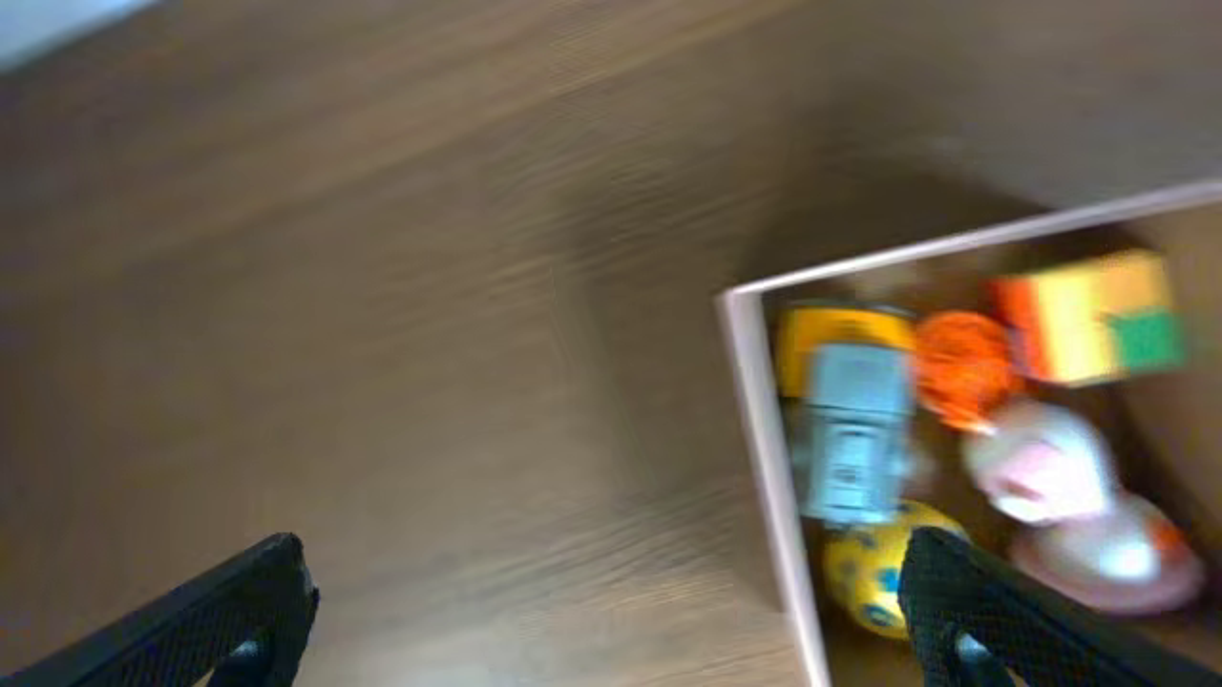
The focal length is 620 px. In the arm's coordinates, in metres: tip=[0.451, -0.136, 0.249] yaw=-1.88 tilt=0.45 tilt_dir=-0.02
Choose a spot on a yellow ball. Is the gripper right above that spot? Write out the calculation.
Yellow ball: pixel (863, 554)
Going straight down, the gripper lands at: (673, 396)
Gap right in the image ≈ 0.094 m
Gap up in the image ≈ -0.070 m
Image right, in the arm's axes = (cos(yaw), sin(yaw)) = (cos(-1.88), sin(-1.88)) = (-0.304, -0.953)
Image up, in the arm's axes = (-sin(yaw), cos(yaw)) = (0.953, -0.304)
Move = gap right × image right + gap up × image up = 0.094 × (-0.304, -0.953) + (-0.070) × (0.953, -0.304) = (-0.095, -0.068) m
Target = tip + move = (0.451, -0.136) + (-0.095, -0.068) = (0.356, -0.204) m
Distance to move = √((-0.095)² + (-0.068)²) = 0.117 m
Lined up (within 0.02 m)? 0.117 ≥ 0.02, so no
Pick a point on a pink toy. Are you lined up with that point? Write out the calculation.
Pink toy: pixel (1104, 550)
Going straight down, the gripper lands at: (673, 396)
Gap right in the image ≈ 0.195 m
Gap up in the image ≈ -0.059 m
Image right, in the arm's axes = (cos(yaw), sin(yaw)) = (cos(-1.88), sin(-1.88)) = (-0.304, -0.953)
Image up, in the arm's axes = (-sin(yaw), cos(yaw)) = (0.953, -0.304)
Move = gap right × image right + gap up × image up = 0.195 × (-0.304, -0.953) + (-0.059) × (0.953, -0.304) = (-0.116, -0.168) m
Target = tip + move = (0.451, -0.136) + (-0.116, -0.168) = (0.335, -0.304) m
Distance to move = √((-0.116)² + (-0.168)²) = 0.204 m
Lined up (within 0.02 m)? 0.204 ≥ 0.02, so no
